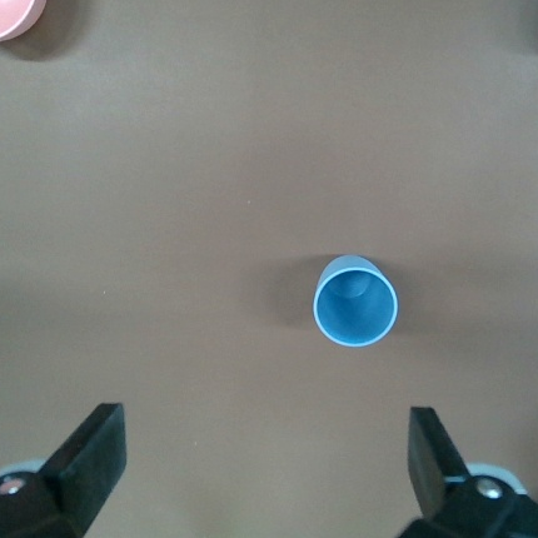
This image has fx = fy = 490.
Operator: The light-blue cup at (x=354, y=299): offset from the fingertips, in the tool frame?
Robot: right 0.073 m / down 0.050 m / forward 0.382 m
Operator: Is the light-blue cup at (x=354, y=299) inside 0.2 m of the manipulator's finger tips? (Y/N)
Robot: N
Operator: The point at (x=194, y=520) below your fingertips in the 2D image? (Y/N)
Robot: Y
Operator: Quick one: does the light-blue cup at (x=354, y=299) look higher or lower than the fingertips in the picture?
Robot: higher
